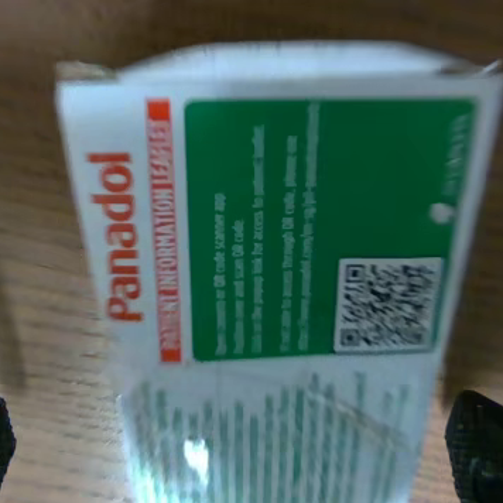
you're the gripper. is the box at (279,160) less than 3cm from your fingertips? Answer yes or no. No.
